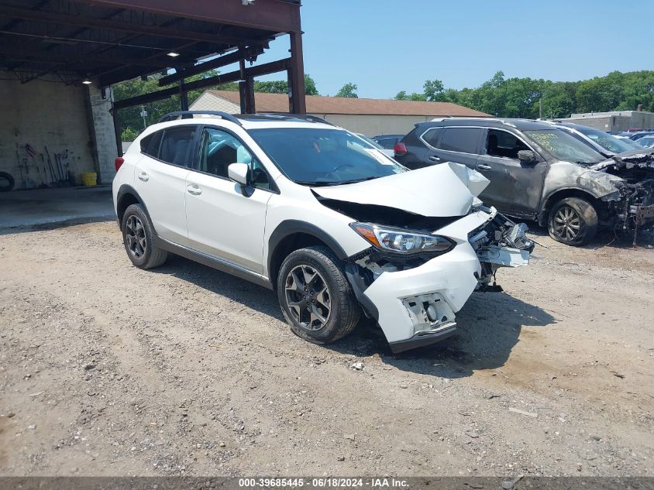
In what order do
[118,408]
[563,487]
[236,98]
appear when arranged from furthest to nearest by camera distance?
[236,98] > [118,408] > [563,487]

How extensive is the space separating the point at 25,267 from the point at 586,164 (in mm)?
8422

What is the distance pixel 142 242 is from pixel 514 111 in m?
79.4

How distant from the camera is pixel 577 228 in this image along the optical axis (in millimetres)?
7841

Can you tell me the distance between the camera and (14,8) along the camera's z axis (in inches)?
420

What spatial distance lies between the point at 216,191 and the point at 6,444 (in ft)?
9.04

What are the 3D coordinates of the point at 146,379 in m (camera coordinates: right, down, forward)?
(-1.32, 0.99, 3.76)

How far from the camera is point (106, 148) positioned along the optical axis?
21.9 metres

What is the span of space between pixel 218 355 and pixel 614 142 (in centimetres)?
902

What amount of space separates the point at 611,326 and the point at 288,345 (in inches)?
120

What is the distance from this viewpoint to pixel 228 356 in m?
4.12

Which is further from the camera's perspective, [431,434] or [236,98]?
[236,98]

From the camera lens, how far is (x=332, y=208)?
413 centimetres

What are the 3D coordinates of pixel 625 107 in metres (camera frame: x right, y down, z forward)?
(44.86, -20.59, 77.09)

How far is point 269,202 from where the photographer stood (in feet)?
14.8

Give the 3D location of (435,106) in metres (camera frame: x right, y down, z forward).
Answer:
(11.19, -14.36, 53.18)

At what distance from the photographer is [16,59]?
641 inches

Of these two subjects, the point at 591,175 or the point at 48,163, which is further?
the point at 48,163

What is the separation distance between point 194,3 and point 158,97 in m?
9.72

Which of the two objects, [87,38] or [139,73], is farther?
[139,73]

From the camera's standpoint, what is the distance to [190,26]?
12971mm

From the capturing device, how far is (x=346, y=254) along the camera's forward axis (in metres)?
3.90

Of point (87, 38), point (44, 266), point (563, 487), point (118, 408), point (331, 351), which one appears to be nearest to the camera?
point (563, 487)
